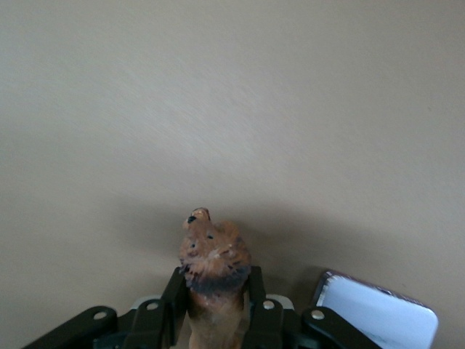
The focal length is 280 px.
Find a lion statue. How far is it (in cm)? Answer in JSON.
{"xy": [213, 251], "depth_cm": 12.5}
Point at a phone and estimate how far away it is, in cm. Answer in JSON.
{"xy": [378, 316], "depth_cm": 18.5}
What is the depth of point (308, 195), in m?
0.191
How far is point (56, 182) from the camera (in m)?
0.193
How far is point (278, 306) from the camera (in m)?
0.117
